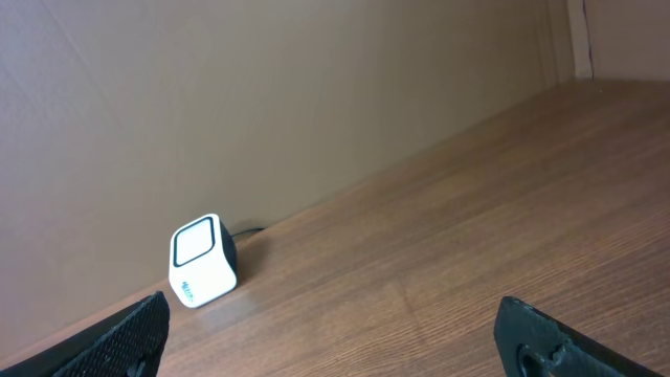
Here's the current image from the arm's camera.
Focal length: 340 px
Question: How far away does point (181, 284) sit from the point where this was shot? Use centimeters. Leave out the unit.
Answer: 48.7

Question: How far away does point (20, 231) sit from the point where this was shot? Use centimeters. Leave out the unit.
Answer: 58.1

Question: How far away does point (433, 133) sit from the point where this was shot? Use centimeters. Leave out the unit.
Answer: 63.0

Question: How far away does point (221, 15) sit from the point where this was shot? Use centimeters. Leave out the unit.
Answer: 50.8

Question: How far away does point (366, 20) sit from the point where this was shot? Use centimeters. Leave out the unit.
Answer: 54.3

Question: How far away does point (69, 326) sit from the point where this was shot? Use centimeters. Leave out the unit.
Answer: 65.3

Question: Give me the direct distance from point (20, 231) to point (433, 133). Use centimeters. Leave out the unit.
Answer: 75.0

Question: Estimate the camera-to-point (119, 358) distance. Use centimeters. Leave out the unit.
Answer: 7.4

